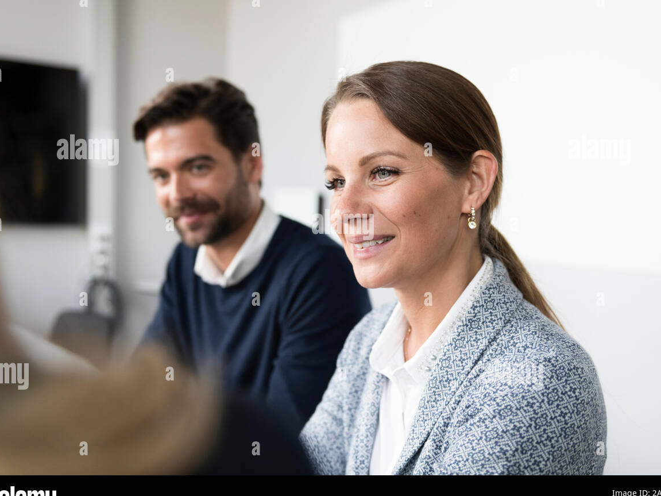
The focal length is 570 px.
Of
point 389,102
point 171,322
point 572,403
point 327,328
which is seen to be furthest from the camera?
point 171,322

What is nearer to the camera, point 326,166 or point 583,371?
point 583,371

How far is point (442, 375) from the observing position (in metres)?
0.58

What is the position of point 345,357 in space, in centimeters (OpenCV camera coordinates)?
(2, 14, 75)

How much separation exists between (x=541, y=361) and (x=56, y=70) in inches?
83.1

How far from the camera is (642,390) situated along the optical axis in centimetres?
93

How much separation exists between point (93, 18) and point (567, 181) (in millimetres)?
1857

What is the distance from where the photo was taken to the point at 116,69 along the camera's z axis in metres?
2.19

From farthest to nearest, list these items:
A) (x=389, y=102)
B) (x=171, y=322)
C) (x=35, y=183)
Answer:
(x=35, y=183) → (x=171, y=322) → (x=389, y=102)

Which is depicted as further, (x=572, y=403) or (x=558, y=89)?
(x=558, y=89)

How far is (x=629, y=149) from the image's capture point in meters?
1.00

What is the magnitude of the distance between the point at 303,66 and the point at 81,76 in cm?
92

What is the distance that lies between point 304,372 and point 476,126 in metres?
0.50

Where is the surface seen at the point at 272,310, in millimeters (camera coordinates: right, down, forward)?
(-101, 108, 1003)

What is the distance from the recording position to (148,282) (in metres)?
2.26

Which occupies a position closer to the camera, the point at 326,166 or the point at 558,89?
the point at 326,166

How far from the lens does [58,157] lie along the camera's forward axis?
2150 mm

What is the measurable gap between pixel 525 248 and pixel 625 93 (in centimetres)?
32

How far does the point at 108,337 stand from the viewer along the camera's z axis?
1790mm

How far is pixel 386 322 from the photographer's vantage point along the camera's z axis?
2.39 ft

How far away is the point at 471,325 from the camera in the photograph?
0.59 metres

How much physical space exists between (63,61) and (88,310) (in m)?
0.92

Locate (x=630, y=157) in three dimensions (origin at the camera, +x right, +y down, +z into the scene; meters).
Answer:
(0.53, -0.16, 1.00)
